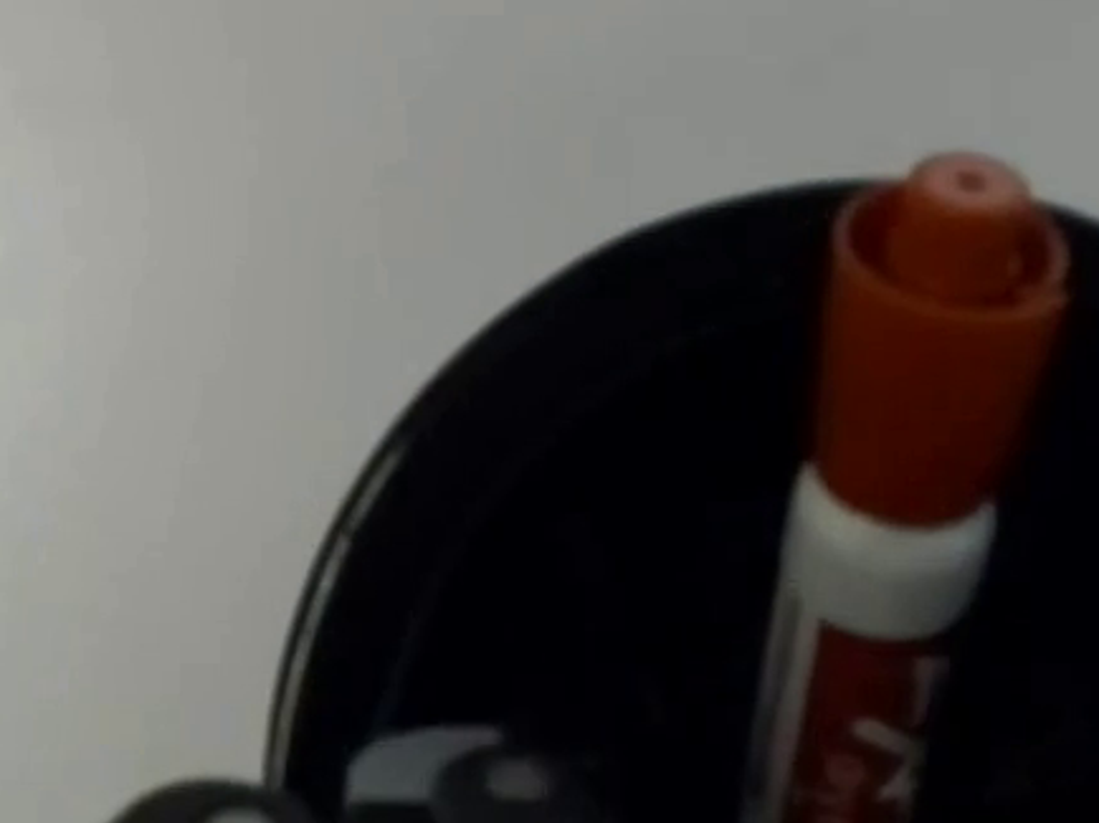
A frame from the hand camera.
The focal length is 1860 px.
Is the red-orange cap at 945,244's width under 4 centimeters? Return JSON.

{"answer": true}

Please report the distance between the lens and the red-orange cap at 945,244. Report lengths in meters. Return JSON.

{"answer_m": 0.137}

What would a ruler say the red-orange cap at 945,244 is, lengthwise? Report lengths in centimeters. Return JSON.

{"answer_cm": 3.0}

